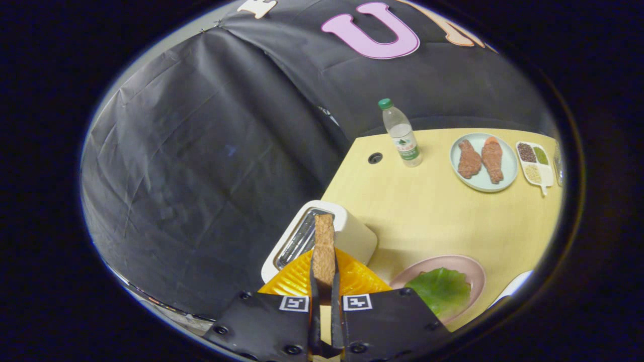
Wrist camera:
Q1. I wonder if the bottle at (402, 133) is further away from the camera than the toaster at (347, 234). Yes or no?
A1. Yes

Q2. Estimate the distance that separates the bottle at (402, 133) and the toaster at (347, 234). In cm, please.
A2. Roughly 29.0 cm

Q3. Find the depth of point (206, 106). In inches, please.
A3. Roughly 17.3 in

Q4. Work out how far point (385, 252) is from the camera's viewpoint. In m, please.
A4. Roughly 0.325 m

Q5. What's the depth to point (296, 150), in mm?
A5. Roughly 697 mm

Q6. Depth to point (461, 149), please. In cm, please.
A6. Roughly 31.9 cm

